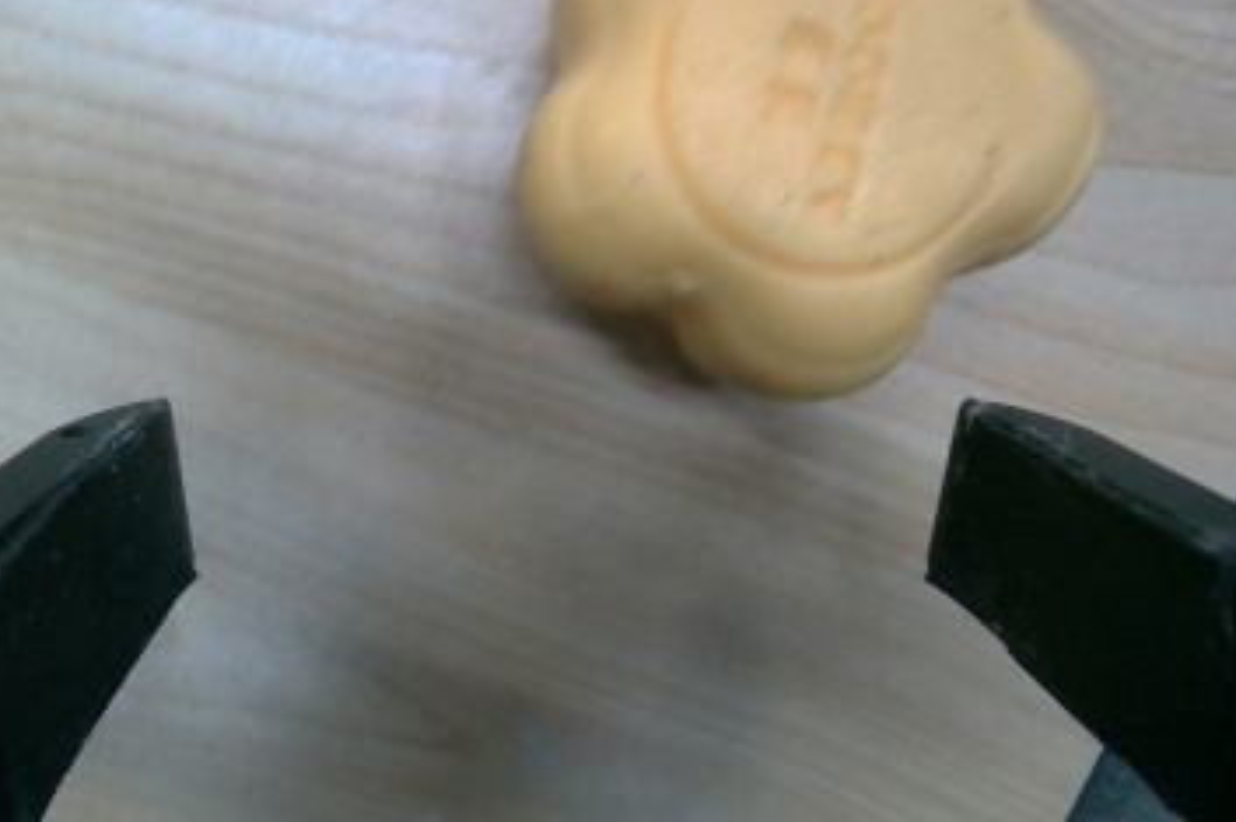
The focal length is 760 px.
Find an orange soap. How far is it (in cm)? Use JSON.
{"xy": [807, 169], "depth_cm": 7.8}
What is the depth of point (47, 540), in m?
0.06
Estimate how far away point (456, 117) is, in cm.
10.9
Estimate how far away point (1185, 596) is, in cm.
6.0
